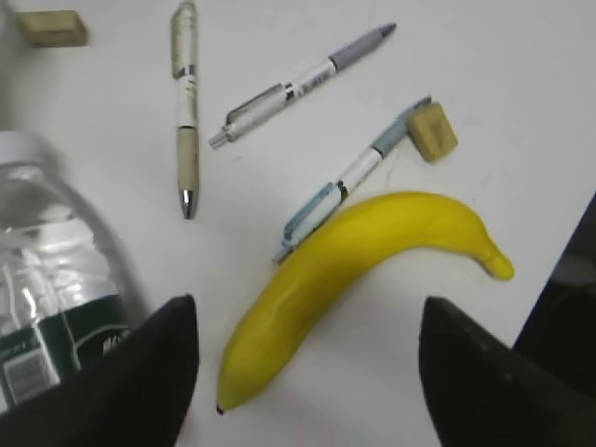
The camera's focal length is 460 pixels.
Question: What is the distance between the camera and the banana at [345, 270]?
(1) 6.7 centimetres
(2) 3.5 centimetres
(3) 12.8 centimetres
(4) 24.7 centimetres
Answer: 4

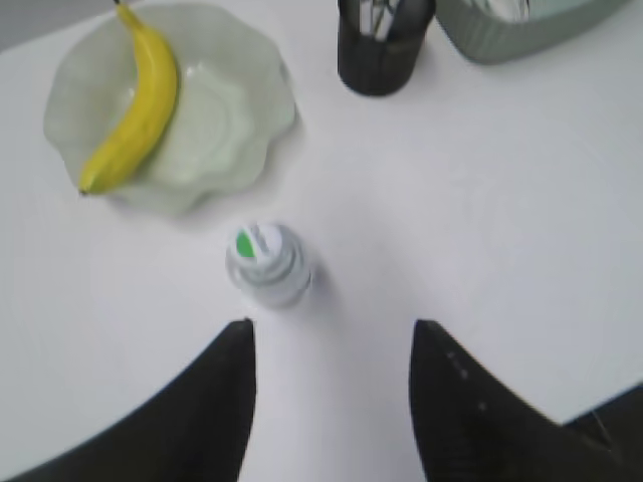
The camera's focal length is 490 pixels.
Question: What is the distance between the camera and the point at [167, 113]?
(1) 22.9 centimetres
(2) 47.5 centimetres
Answer: 2

